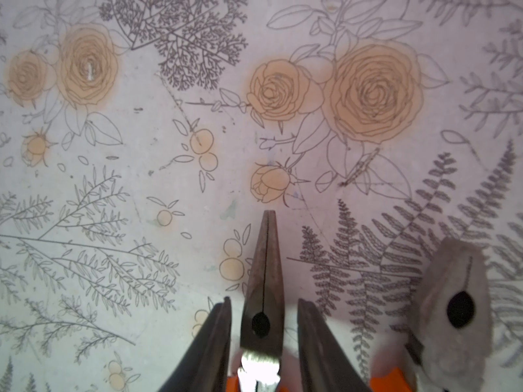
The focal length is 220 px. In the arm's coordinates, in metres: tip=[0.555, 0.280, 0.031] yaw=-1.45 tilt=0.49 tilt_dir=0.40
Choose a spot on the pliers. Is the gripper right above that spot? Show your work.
Pliers: at (450, 335)
Where the gripper would land: (262, 317)
Gap right in the image: about 0.068 m
Gap up in the image: about 0.004 m
Image right, in the arm's axes = (cos(yaw), sin(yaw)) = (cos(-1.45), sin(-1.45)) = (0.121, -0.993)
Image up, in the arm's axes = (-sin(yaw), cos(yaw)) = (0.993, 0.121)
Move = gap right * image right + gap up * image up = 0.068 * (0.121, -0.993) + 0.004 * (0.993, 0.121) = (0.012, -0.067) m
New position = tip + move = (0.555, 0.280) + (0.012, -0.067) = (0.567, 0.213) m
Distance to move = sqrt(0.012^2 + (-0.067)^2) = 0.068 m
Lined up (within 0.02 m)? 0.068 >= 0.02, so no
